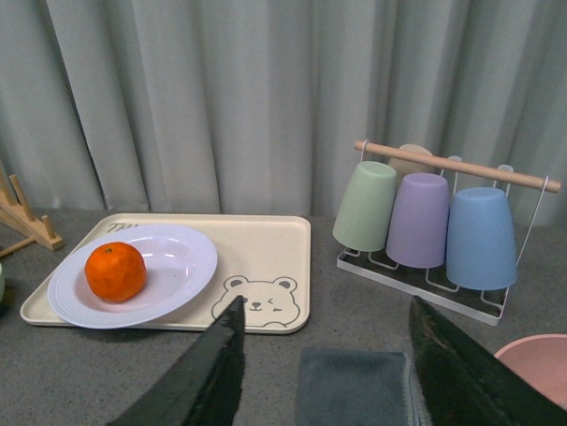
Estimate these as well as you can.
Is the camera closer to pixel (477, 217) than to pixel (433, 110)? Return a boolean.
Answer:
true
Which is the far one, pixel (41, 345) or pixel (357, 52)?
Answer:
pixel (357, 52)
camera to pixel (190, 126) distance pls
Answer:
63.2 cm
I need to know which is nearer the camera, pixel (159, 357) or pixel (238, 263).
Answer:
pixel (159, 357)
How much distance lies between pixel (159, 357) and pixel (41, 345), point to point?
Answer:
14.9 cm
